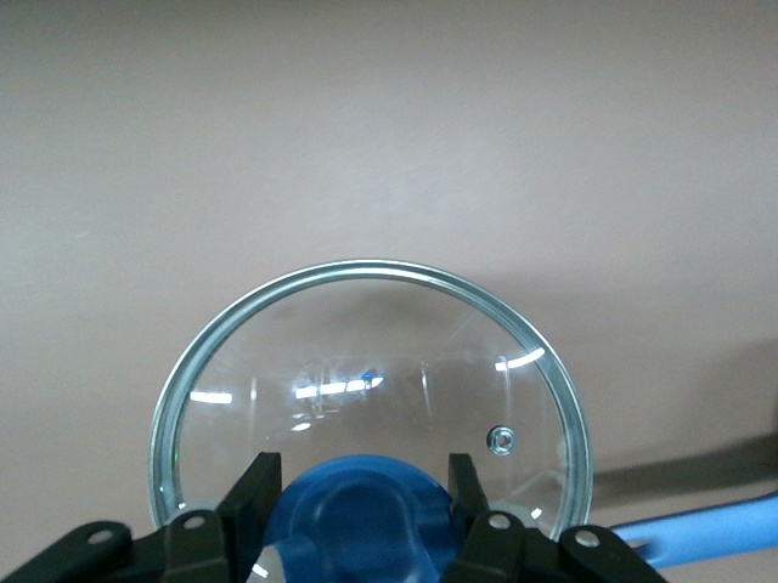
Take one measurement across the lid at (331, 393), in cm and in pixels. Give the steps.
Actual size ~ 17.4 cm
Opposite edges: (163, 389), (578, 401)
Apparent size = sqrt((578 - 163)**2 + (401 - 389)**2) = 415 px
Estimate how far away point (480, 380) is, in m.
0.36
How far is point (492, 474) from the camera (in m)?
0.37
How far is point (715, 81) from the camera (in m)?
0.34
